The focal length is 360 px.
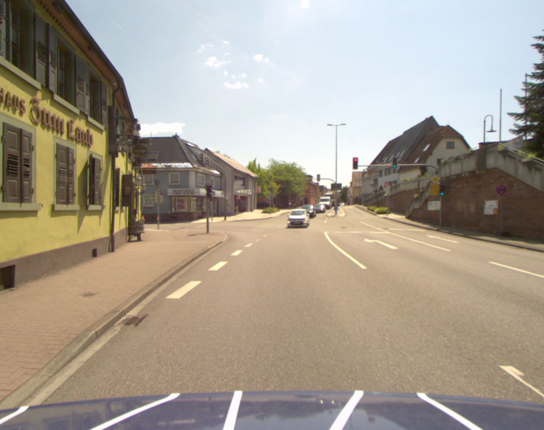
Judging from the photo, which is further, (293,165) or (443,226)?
(293,165)

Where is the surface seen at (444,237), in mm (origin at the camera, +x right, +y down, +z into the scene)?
(10463, 1369, 23139)

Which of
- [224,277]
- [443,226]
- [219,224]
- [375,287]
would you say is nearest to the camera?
[375,287]

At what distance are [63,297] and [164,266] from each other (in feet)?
12.5

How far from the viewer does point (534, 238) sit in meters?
19.4

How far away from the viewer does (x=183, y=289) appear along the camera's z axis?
24.6ft

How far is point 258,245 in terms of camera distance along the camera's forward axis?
17073 millimetres

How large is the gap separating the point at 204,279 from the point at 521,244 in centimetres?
1639

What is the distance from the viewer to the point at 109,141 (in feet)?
36.4

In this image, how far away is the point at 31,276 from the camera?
21.8ft

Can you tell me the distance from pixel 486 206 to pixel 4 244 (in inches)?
1034

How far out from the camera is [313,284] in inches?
320

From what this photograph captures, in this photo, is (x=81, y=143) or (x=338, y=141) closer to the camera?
(x=81, y=143)

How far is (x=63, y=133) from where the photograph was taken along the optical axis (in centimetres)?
803

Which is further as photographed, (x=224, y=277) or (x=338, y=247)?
(x=338, y=247)

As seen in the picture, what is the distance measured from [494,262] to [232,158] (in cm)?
5318

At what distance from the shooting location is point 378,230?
26498 mm

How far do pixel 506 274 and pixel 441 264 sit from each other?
1708mm

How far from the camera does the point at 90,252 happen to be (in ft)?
31.5

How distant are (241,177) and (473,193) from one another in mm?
35354

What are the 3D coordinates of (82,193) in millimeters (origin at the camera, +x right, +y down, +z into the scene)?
(-5159, -590, 9192)

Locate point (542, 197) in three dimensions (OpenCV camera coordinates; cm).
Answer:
(1299, -88, 1878)

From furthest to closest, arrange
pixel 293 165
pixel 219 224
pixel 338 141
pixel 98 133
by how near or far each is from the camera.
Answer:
pixel 293 165
pixel 338 141
pixel 219 224
pixel 98 133
